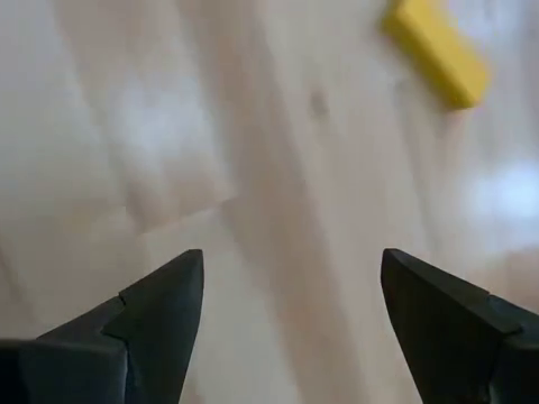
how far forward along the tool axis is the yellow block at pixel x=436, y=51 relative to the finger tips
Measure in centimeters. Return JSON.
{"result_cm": 12.1}
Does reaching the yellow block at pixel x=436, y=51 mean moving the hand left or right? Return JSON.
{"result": "right"}
